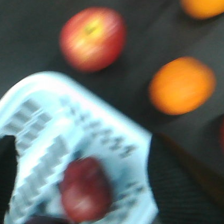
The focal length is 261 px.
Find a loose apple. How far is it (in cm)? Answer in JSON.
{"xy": [92, 38], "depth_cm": 39.3}
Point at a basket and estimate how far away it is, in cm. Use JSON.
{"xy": [45, 82], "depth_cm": 31.3}
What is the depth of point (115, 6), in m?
0.508
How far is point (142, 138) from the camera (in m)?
0.282
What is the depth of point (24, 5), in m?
0.536
